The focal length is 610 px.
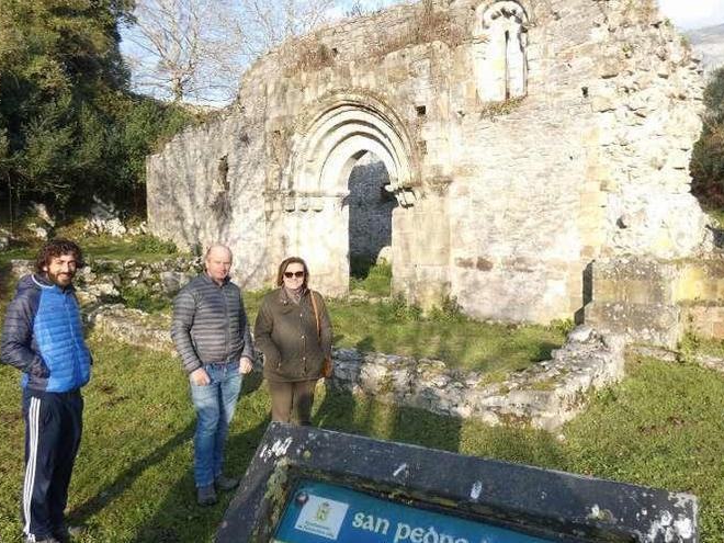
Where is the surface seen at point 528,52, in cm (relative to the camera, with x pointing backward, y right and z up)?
(-897, 248, 327)

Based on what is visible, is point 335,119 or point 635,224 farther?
point 335,119

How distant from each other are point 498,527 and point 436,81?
892cm

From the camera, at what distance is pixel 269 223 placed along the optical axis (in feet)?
41.3

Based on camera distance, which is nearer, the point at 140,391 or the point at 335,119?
the point at 140,391

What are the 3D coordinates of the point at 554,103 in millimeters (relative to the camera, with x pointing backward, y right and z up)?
(-8708, 2794, 2433)

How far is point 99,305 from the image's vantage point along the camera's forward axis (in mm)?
9854

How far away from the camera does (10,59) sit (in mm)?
16238

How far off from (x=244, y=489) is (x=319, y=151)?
33.9 feet

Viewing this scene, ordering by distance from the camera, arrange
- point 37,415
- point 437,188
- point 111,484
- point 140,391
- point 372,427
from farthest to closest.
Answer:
point 437,188 → point 140,391 → point 372,427 → point 111,484 → point 37,415

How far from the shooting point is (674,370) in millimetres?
6568

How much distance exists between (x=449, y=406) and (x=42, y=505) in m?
3.35

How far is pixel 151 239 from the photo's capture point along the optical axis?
1785 cm

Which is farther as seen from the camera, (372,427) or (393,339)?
(393,339)

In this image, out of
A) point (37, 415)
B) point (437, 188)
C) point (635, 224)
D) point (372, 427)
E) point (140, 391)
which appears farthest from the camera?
point (437, 188)

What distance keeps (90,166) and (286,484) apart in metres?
18.0

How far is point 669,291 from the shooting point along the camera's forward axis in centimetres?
721

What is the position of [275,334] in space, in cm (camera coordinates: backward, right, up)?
(-426, -60, -44)

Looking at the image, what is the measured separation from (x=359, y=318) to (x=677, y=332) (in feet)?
15.6

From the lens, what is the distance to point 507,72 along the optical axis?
386 inches

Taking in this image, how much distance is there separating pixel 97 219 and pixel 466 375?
1572 centimetres

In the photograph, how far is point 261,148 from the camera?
13135 millimetres

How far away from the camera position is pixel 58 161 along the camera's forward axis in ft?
54.8
